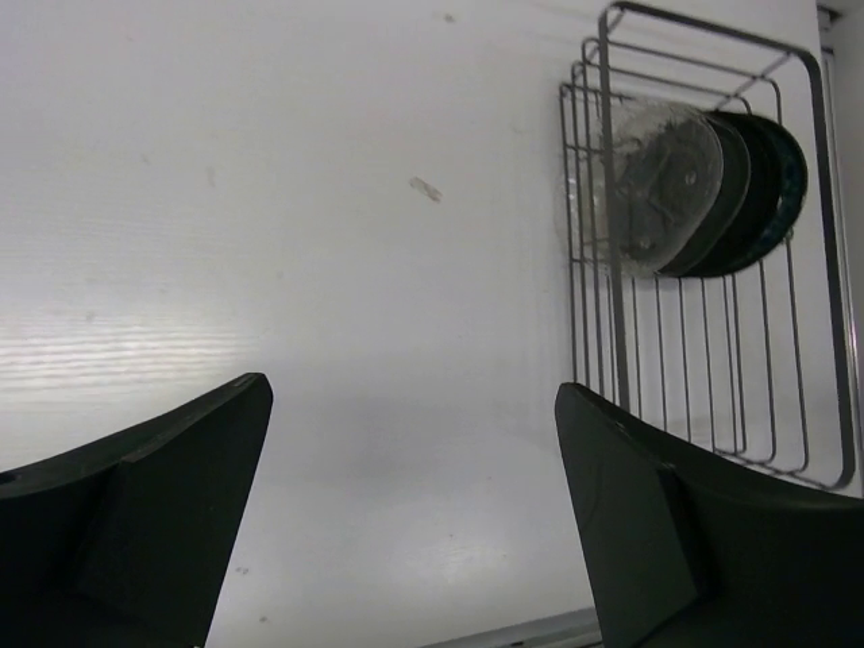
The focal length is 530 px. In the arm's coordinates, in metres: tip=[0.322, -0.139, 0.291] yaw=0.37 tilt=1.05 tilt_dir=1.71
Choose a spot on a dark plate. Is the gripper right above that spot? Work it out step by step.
Dark plate: pixel (736, 182)
Where the gripper would land: (288, 389)
Offset right in the picture ~ 0.306 m
Offset up in the picture ~ 0.158 m
Picture right, in the arm's axes = (cos(yaw), sin(yaw)) = (cos(0.37), sin(0.37)) = (0.932, 0.362)
Picture up, in the arm's axes = (-sin(yaw), cos(yaw)) = (-0.362, 0.932)
Move = offset right * picture right + offset up * picture up = 0.306 * (0.932, 0.362) + 0.158 * (-0.362, 0.932) = (0.228, 0.258) m
Target = tip + move = (0.322, -0.139) + (0.228, 0.258) = (0.550, 0.119) m
Distance to move = sqrt(0.228**2 + 0.258**2) = 0.344 m
Lined up (within 0.02 m)? 0.344 >= 0.02, so no
